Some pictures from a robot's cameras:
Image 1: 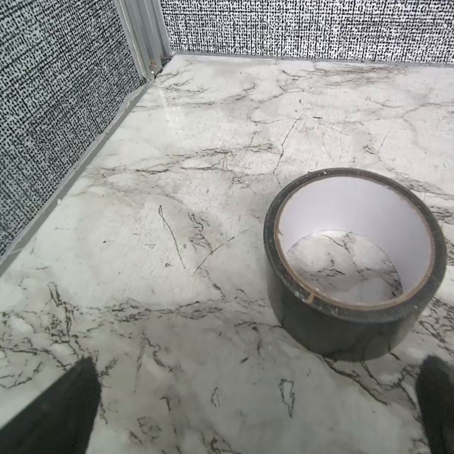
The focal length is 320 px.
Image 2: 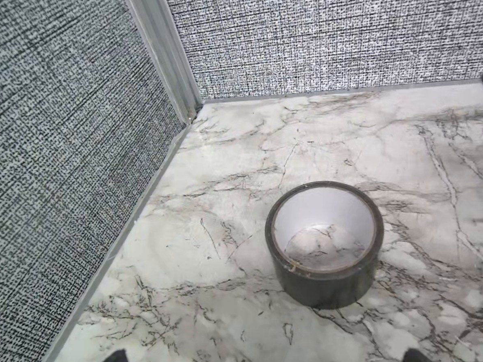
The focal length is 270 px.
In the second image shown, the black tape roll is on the right.
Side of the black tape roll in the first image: right.
